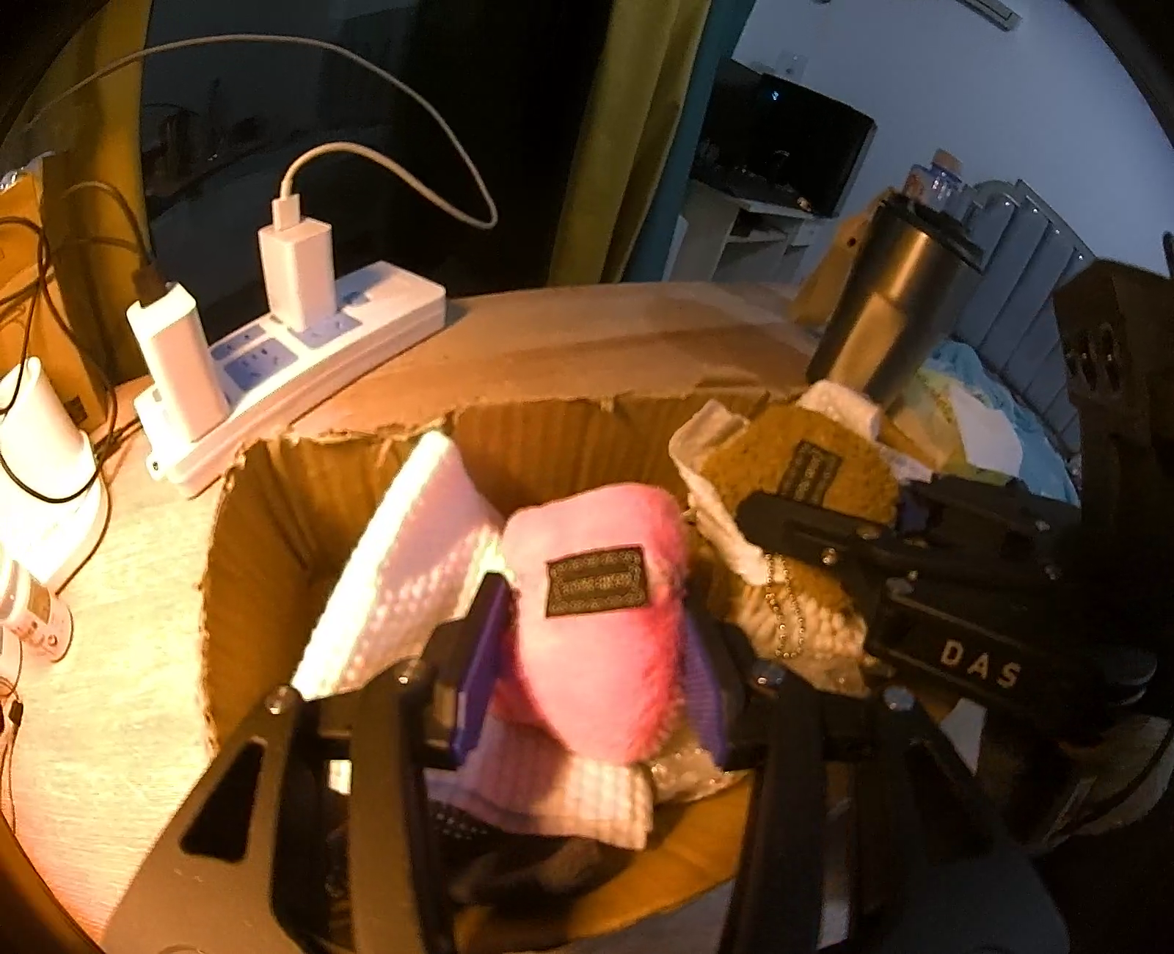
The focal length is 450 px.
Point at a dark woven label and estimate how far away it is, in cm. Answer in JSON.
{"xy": [596, 582], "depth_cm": 10.2}
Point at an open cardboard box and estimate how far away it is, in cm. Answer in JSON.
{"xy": [250, 529], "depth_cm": 9.7}
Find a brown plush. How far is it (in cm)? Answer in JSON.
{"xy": [808, 470], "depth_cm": 13.6}
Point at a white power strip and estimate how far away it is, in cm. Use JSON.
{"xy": [294, 360], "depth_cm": 18.2}
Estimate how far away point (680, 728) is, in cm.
10.2
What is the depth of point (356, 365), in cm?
21.2
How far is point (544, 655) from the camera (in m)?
0.098
